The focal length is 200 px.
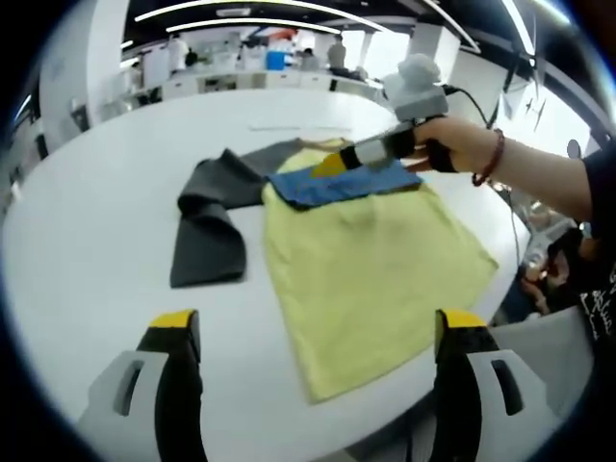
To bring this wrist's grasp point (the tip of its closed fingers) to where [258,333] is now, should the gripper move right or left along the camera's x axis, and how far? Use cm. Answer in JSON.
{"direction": "left", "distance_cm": 4.7}

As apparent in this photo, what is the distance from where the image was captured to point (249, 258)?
20.8 cm

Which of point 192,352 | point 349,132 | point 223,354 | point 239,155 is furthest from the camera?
point 349,132

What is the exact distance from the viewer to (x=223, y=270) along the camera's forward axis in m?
0.186

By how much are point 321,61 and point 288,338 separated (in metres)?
4.864

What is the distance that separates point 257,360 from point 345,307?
0.316ft

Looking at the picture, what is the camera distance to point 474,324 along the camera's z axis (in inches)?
2.85

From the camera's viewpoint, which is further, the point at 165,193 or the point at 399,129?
the point at 165,193

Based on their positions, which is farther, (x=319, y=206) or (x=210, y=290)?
(x=319, y=206)

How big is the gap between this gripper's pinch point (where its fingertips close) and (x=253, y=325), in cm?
7.4

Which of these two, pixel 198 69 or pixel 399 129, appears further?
pixel 198 69

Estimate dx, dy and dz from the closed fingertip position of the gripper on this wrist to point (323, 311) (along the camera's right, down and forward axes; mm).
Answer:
(10, 29, 56)

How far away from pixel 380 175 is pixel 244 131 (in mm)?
326

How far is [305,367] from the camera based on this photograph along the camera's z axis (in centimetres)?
14.1

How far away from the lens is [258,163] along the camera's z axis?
329 mm

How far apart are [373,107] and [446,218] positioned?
82.5cm

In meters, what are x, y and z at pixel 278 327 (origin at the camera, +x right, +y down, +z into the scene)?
(-0.033, 0.090, 0.163)

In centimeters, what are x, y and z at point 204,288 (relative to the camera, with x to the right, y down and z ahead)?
(-10.9, 6.1, 17.3)

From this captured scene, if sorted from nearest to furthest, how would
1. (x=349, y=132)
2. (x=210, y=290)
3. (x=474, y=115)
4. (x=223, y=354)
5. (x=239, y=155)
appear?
(x=223, y=354), (x=210, y=290), (x=239, y=155), (x=349, y=132), (x=474, y=115)

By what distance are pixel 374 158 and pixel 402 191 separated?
0.162 metres

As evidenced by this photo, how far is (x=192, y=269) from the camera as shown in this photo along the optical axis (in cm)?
17.9

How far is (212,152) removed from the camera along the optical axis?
0.344m

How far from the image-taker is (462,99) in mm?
2876

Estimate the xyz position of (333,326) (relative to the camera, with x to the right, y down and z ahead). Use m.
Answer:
(0.016, 0.092, 0.171)

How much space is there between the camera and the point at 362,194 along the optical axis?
313 millimetres

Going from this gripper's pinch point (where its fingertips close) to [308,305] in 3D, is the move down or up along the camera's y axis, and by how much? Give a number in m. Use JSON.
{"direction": "down", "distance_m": 0.024}

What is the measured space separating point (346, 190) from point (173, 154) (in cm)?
35.0
